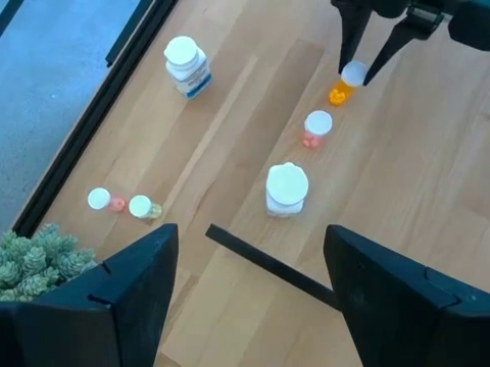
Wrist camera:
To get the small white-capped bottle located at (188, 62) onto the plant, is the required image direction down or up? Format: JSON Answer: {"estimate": "down"}
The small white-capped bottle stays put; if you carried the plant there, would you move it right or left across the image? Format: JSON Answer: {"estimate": "right"}
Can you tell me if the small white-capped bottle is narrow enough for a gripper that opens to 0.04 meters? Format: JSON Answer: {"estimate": false}
